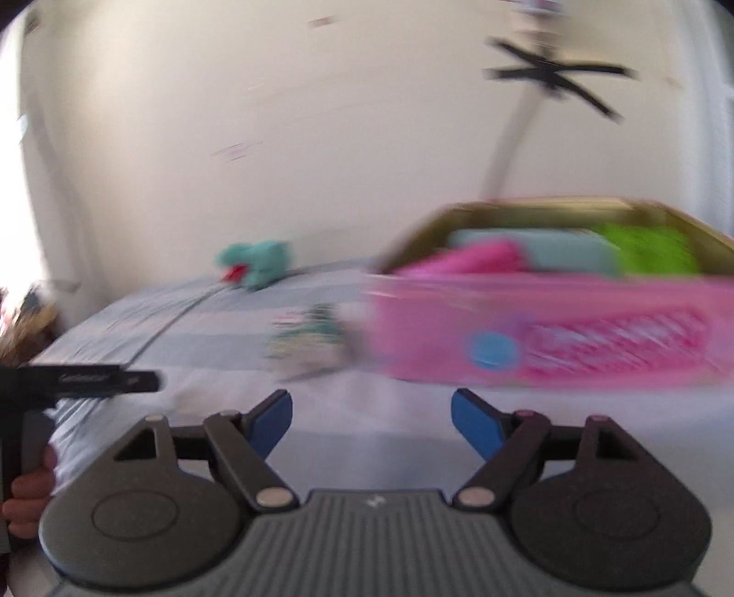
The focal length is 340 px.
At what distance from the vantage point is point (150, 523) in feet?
0.14

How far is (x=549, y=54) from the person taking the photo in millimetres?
327

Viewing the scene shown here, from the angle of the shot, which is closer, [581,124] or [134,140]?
[581,124]

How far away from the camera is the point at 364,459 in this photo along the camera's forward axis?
16.8 cm

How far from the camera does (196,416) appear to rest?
223 mm

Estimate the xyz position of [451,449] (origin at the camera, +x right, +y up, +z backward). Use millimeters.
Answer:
(39, -68, -163)

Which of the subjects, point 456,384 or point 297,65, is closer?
point 456,384

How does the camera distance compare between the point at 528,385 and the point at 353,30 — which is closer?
the point at 528,385

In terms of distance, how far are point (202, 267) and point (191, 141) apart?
9.75 inches

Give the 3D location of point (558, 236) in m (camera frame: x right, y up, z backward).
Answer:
(0.160, 0.070, -0.263)

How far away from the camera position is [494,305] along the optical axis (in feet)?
0.56

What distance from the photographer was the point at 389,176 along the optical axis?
0.47 meters

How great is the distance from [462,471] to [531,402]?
0.06 metres

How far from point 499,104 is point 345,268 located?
32.7 cm

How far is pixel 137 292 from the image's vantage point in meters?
0.65

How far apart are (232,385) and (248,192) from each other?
0.39m

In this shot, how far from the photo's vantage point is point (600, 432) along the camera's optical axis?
0.241ft

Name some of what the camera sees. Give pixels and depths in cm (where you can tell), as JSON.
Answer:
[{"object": "box", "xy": [573, 335], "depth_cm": 16.0}, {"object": "pink pack", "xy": [463, 260], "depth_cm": 20.6}, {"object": "green packet", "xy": [652, 251], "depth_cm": 19.2}, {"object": "pale blue pack", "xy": [531, 257]}]
